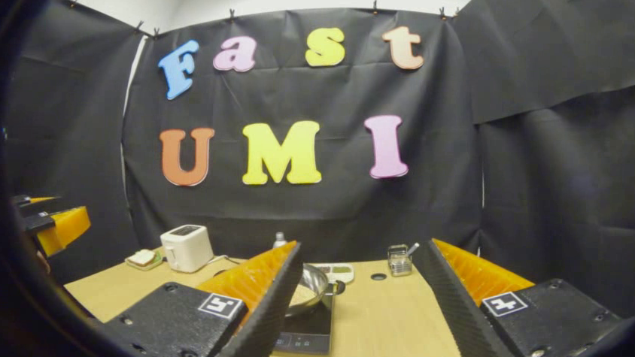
The range from the camera to the pale flat tray at (335, 270) is 0.842 m.
The range from the camera to point (238, 317) is 0.076 m.
The range from the camera to the white boxy appliance at (186, 247) is 0.781 m.
The range from the camera to point (390, 89) is 1.025 m.
The range from the camera to point (398, 200) is 1.024 m.
The range from the camera to point (469, 52) is 0.857 m.
